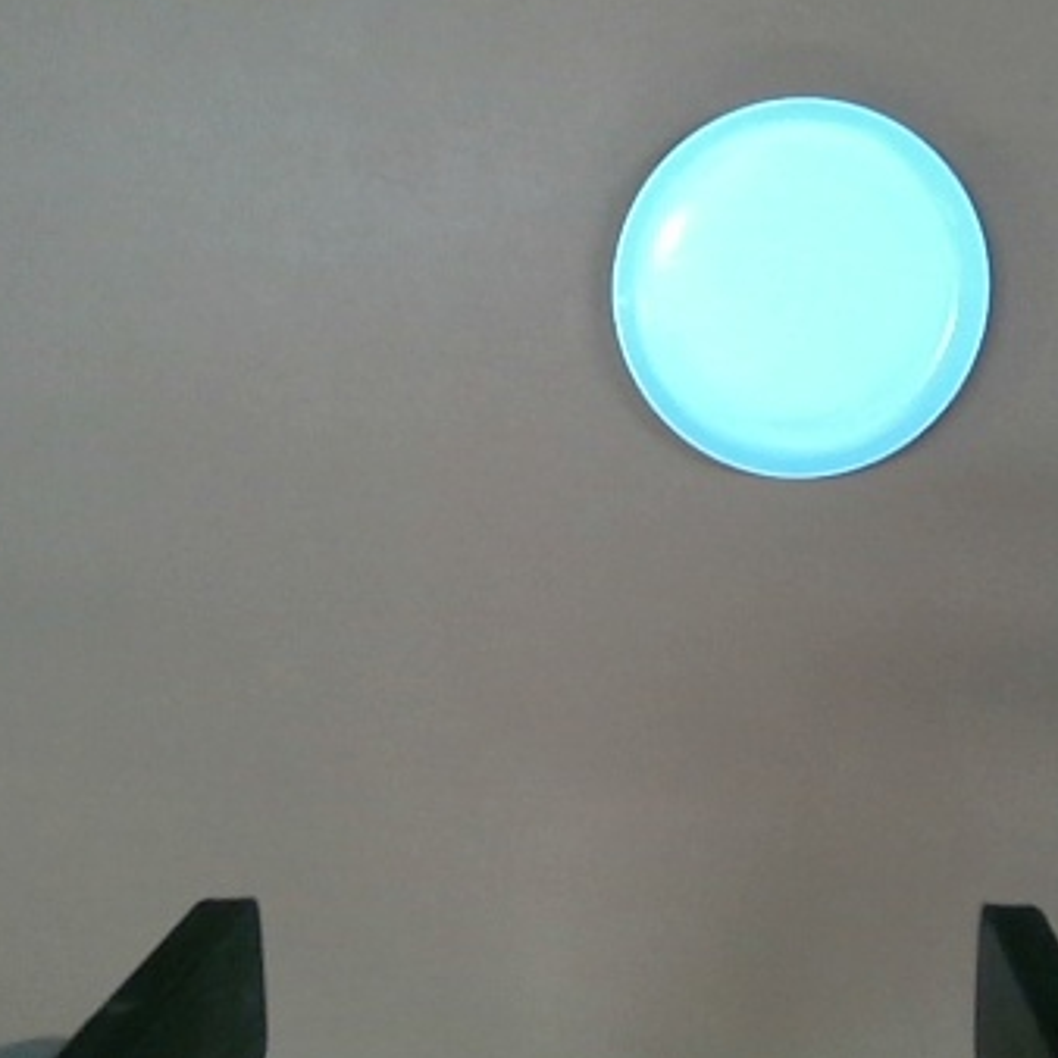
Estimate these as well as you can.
Find the depth of the blue plate at [799, 251]. Give it in cm.
Answer: 60.9 cm
Is the width of the blue plate at [799, 251] above 39 cm? Yes or no?
Answer: No
